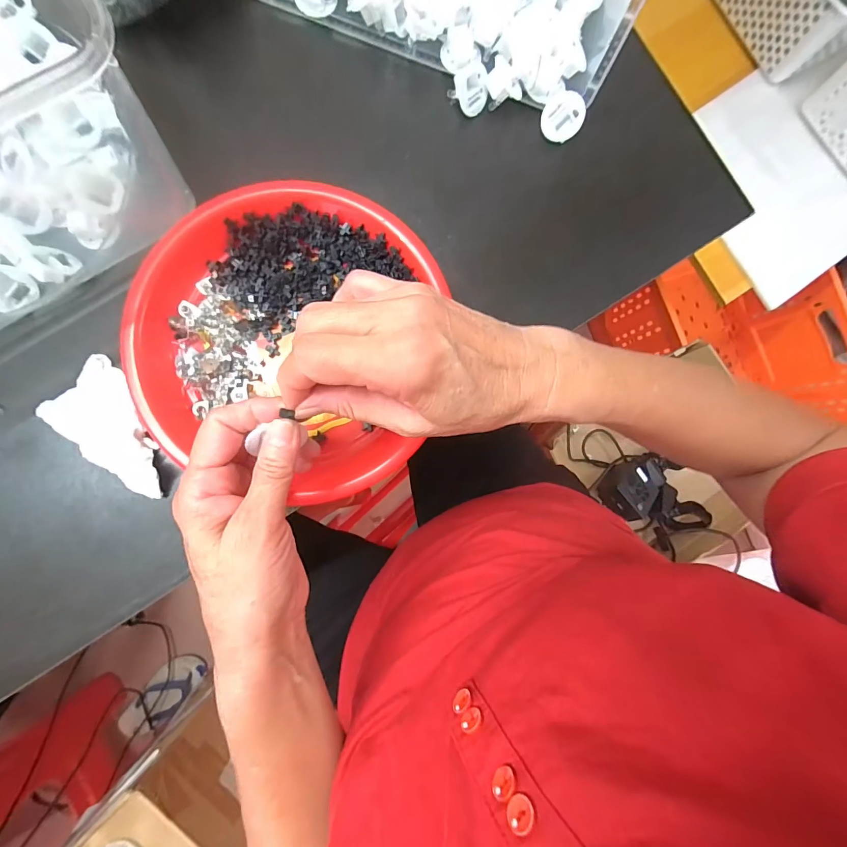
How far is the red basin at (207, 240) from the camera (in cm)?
30.7
